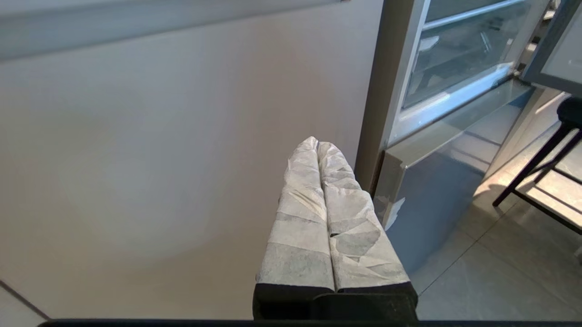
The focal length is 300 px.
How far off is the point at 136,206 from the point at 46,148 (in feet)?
0.371

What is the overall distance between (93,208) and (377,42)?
463 mm

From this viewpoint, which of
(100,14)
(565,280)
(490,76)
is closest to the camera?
(100,14)

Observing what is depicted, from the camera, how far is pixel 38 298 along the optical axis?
343 mm

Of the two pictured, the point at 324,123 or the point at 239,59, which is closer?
the point at 239,59

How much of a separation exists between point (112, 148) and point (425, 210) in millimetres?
742

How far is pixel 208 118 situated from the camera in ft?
1.143

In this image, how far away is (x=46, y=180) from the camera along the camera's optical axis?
0.916 feet

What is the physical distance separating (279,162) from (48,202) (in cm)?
28.3

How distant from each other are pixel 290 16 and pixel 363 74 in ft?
0.585

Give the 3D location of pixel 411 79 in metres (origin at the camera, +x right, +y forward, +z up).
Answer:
(0.227, 0.553, 0.163)

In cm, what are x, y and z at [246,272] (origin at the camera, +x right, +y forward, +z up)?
(-8.6, 59.7, -21.2)

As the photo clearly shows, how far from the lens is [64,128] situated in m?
0.266

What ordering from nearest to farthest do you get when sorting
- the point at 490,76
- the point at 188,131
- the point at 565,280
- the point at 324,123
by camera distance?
the point at 188,131 < the point at 324,123 < the point at 490,76 < the point at 565,280

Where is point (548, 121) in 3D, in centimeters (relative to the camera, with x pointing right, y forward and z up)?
(146.0, 166.9, 25.4)

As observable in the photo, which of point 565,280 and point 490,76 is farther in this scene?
point 565,280

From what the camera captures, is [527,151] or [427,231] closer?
[427,231]

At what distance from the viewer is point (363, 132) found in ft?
1.957

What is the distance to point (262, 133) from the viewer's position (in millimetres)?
410

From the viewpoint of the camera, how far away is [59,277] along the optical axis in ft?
1.129

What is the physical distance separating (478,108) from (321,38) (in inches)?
20.71

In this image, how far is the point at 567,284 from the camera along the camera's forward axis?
1.173 m

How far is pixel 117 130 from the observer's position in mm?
294
